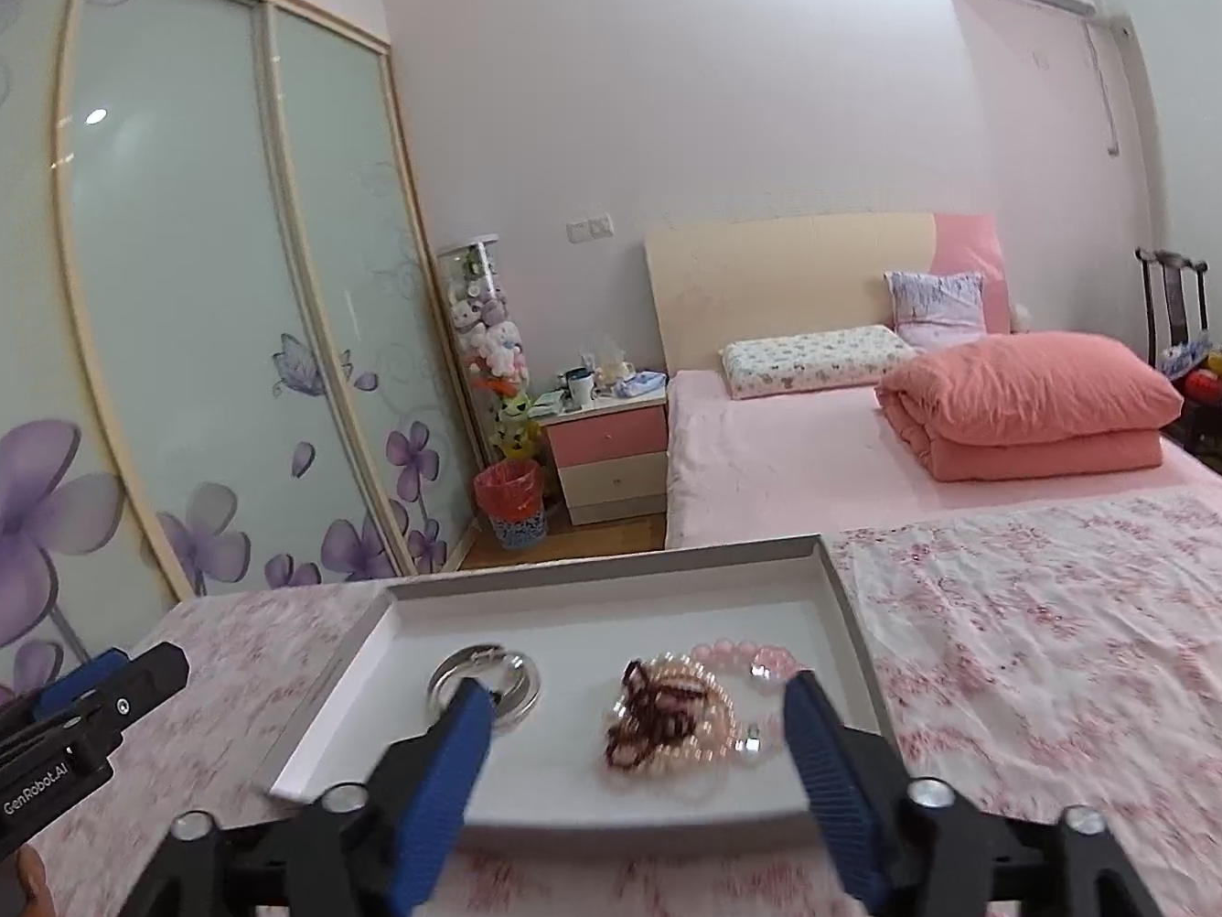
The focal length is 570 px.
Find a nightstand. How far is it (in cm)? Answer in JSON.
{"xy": [611, 447], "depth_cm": 203.7}
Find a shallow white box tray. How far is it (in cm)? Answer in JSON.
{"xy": [581, 617], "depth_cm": 38.3}
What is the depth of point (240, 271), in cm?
104.7
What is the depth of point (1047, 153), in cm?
154.8
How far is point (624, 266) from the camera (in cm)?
204.8
